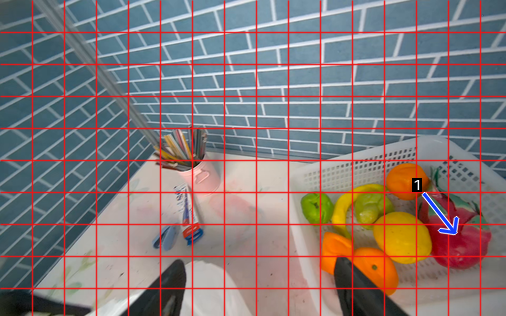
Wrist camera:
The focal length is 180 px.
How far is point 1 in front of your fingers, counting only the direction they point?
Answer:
Measured along the approach axis, the fingertips are short of point 1 by 15 cm.
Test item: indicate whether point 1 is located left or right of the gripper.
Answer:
Relative to the end effector, point 1 falls on the right.
